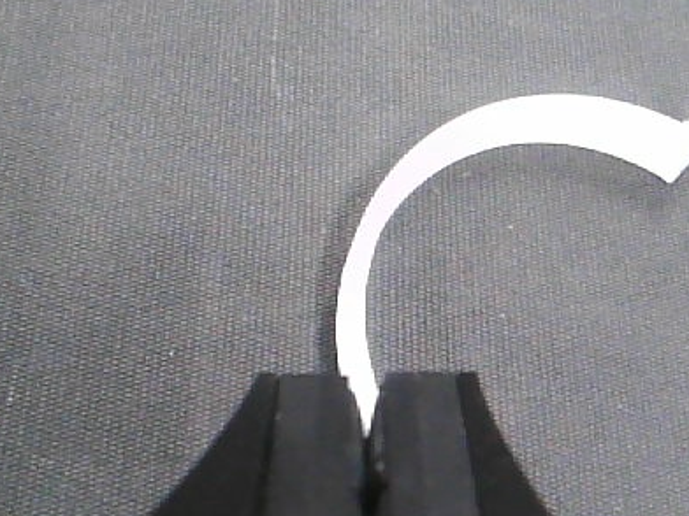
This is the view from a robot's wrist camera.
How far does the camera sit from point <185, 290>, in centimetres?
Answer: I'd estimate 29 centimetres.
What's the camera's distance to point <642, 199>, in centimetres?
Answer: Its depth is about 32 centimetres.
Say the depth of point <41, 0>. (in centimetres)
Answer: 31 centimetres from the camera.
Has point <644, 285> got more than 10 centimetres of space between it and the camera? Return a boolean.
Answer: True
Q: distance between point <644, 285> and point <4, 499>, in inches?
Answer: Estimated: 9 inches.
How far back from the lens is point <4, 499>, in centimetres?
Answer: That's 27 centimetres.
